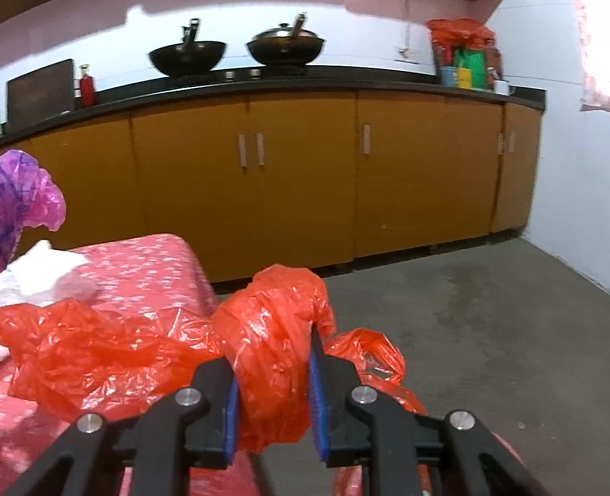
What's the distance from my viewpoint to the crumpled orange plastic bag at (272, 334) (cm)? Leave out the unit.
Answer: 10.2
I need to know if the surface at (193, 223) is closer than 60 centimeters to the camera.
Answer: no
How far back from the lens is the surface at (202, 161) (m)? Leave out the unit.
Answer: 0.991
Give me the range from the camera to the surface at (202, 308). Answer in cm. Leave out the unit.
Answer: 37.6
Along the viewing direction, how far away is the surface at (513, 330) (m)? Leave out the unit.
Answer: 0.973
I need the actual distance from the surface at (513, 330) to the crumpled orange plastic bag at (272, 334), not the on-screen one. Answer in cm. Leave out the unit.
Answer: 119.0
